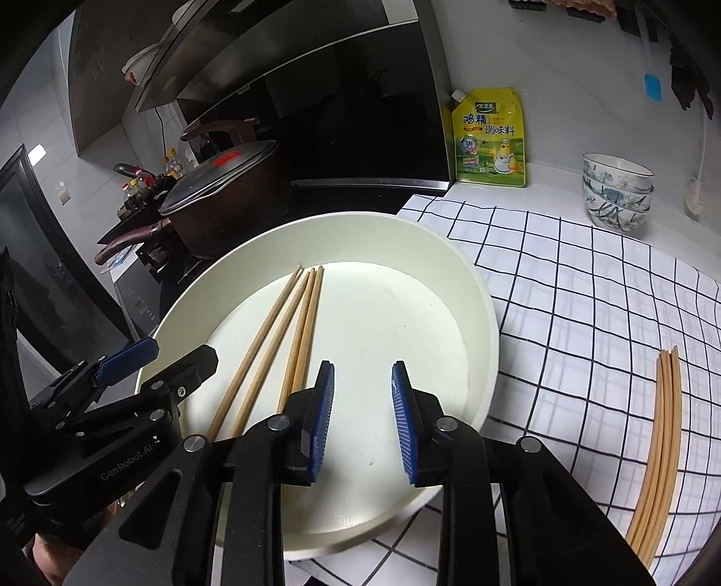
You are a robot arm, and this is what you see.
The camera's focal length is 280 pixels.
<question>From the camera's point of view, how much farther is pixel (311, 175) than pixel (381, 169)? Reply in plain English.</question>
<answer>With pixel (381, 169) set to zero depth, pixel (311, 175) sits at 10.2 cm.</answer>
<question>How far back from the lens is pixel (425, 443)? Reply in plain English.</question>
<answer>Pixel (425, 443) appears at a camera distance of 7.3 cm.</answer>
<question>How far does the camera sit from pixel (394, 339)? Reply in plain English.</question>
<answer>The camera is separated from pixel (394, 339) by 21.8 cm.</answer>
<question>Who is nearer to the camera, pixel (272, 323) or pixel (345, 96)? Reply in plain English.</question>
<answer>Between pixel (272, 323) and pixel (345, 96), the one more in the foreground is pixel (272, 323).</answer>
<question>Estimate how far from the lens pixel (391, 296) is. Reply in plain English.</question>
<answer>From the lens, pixel (391, 296) is about 25.0 cm away.</answer>
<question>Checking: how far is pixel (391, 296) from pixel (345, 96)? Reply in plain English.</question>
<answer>The distance separating pixel (391, 296) and pixel (345, 96) is roughly 39.0 cm.</answer>
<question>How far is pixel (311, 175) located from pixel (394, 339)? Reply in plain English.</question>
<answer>Straight-line distance, pixel (311, 175) to pixel (394, 339): 50.7 cm.</answer>
